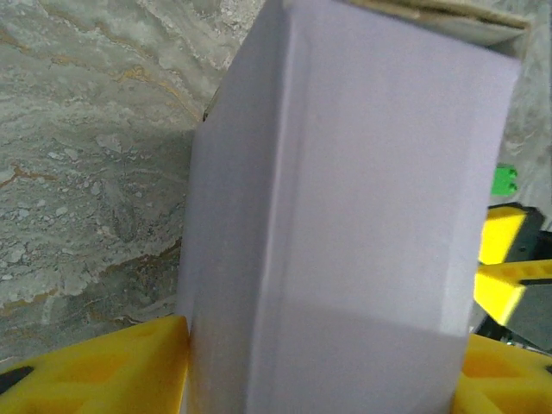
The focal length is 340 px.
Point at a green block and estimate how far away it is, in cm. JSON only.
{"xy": [504, 181], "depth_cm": 37.4}
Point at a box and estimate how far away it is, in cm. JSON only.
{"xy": [345, 198], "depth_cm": 4.9}
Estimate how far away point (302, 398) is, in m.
0.049
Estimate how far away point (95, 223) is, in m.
0.148
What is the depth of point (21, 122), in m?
0.128
